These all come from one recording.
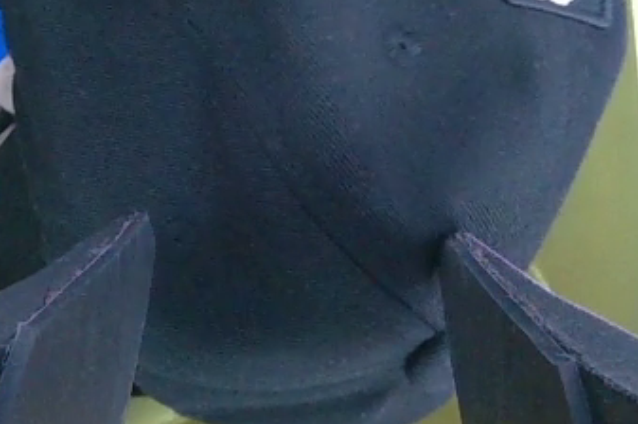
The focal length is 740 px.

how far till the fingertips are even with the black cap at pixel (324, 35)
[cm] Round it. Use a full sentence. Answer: The gripper's remaining advance to be level with the black cap at pixel (324, 35) is 3 centimetres.
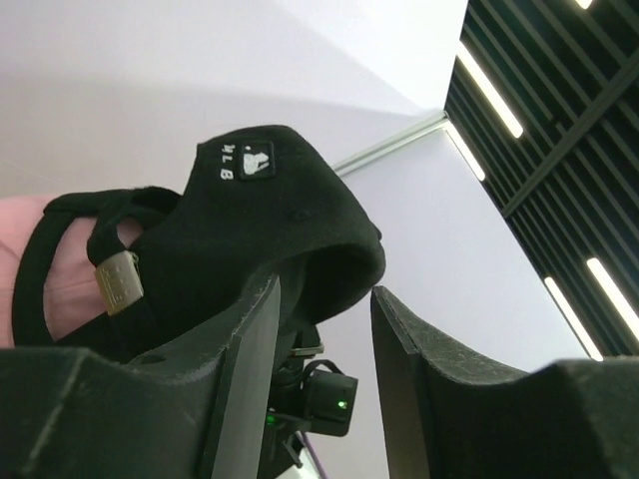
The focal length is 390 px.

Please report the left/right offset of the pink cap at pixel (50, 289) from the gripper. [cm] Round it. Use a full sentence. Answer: Lining my fingers up with the pink cap at pixel (50, 289) takes a sideways move of 15 centimetres left.
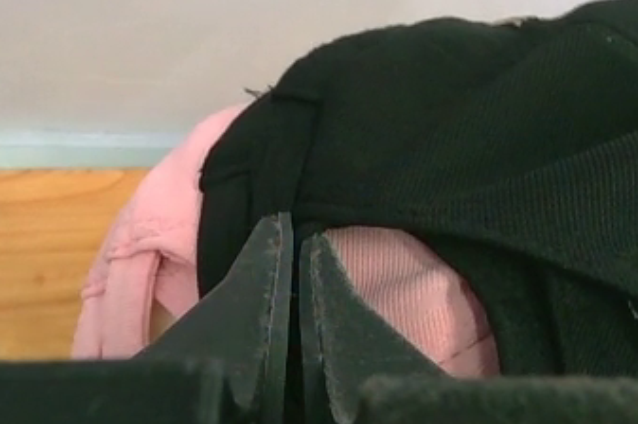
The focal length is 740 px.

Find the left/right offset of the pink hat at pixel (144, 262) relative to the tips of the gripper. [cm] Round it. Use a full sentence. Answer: Relative to the jaws, the side-to-side position of the pink hat at pixel (144, 262) is 4 centimetres left.
